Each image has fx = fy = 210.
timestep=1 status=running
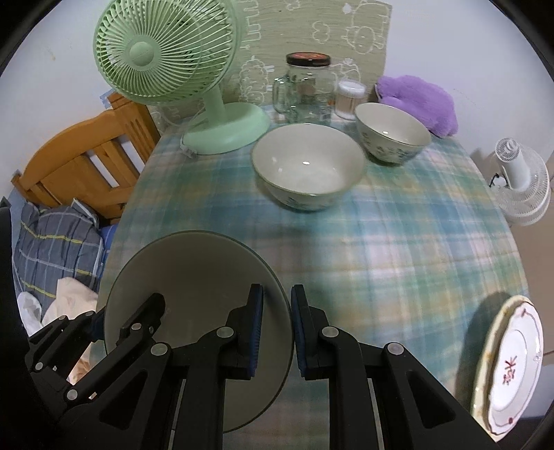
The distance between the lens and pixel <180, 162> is 32.9 cm.
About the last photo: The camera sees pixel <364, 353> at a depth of 6.9 cm.
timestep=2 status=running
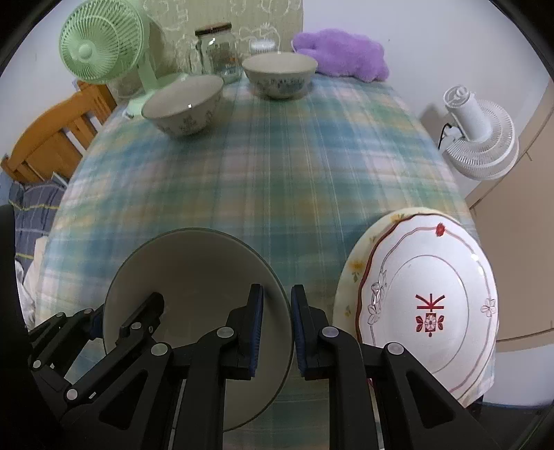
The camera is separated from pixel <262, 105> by 30.8 cm.
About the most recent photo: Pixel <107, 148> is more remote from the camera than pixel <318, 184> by 5.8 cm.
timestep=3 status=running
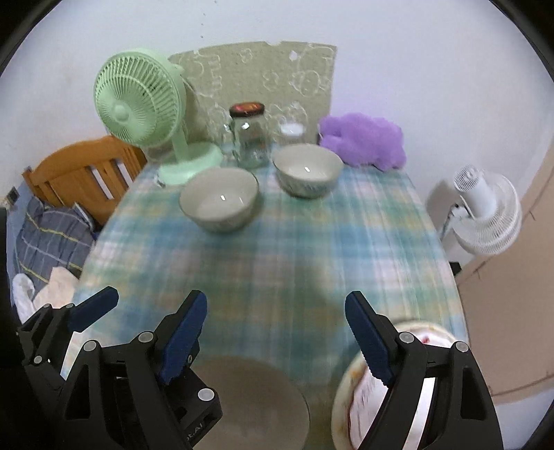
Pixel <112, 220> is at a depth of 37.2 cm.
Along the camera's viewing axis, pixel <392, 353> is 6.3 cm out.
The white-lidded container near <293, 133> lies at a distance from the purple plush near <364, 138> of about 16.2 cm.
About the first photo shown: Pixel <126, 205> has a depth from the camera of 29.1 cm.
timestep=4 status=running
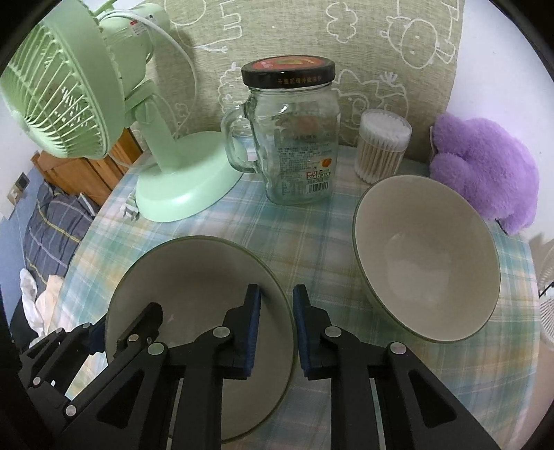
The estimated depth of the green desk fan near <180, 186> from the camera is 23.3 cm.
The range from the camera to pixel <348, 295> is 16.6 cm.
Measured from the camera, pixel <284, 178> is 18.5 cm away.
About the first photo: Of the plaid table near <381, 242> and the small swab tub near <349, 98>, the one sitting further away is the small swab tub.
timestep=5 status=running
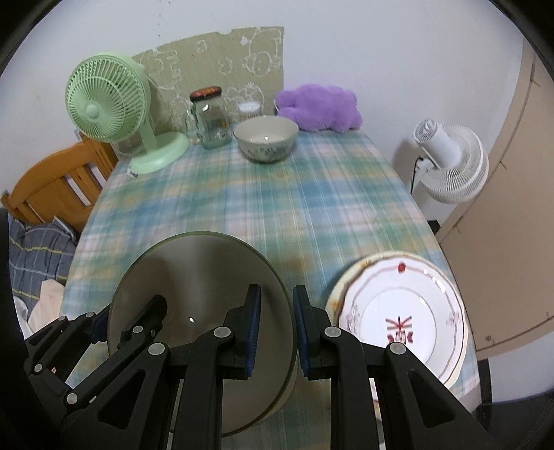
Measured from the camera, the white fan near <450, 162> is 45.5 cm away.
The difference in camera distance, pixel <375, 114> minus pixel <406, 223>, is 21.9 cm.
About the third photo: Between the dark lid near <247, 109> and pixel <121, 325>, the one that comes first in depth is pixel <121, 325>.
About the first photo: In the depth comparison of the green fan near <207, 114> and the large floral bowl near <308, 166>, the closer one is the large floral bowl.
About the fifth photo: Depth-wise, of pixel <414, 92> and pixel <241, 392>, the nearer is pixel <241, 392>.
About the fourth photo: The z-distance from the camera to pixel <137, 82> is 14.3 cm.
